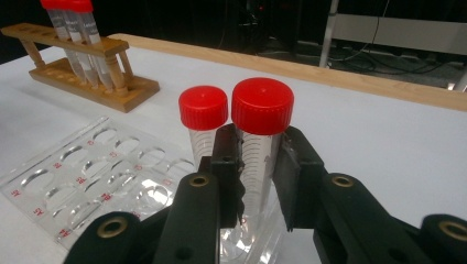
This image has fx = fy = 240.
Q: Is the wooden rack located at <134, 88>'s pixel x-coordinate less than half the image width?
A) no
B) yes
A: B) yes
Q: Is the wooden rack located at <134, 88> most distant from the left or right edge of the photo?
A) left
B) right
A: B) right
